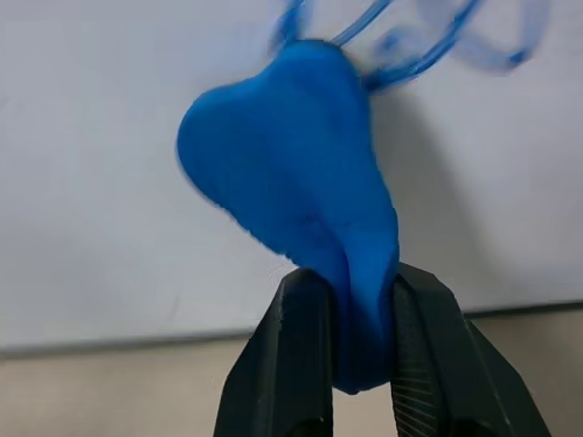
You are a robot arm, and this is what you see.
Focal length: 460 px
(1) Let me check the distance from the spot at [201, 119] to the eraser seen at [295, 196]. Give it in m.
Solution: 0.023m.
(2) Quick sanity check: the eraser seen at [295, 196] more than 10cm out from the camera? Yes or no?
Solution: No.
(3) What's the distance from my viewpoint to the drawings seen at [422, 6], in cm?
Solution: 8.1cm.
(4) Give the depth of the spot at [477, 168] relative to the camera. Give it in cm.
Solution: 10.6cm.
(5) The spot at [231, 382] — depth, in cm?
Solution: 6.6cm.
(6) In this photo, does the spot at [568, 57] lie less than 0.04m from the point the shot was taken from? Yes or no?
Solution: No.
